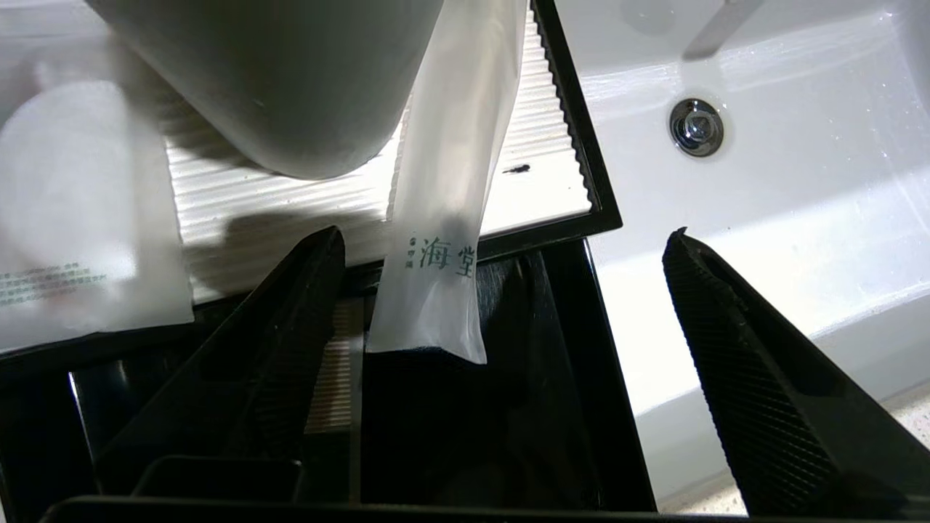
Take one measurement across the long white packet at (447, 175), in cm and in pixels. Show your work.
Physical span ≈ 3.0 cm
Endpoints: (396, 169), (491, 181)
Apparent span = √((491 - 396)² + (181 - 169)²) = 96 px
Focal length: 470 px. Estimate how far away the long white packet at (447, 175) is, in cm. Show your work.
Depth = focal length · physical span / apparent span = 470 · 3.0 / 96 = 14.7 cm
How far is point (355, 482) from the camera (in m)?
0.189
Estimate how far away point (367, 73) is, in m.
0.092
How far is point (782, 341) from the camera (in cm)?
8.6
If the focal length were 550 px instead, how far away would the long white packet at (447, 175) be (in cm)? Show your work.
Depth = focal length · physical span / apparent span = 550 · 3.0 / 96 = 17.2 cm
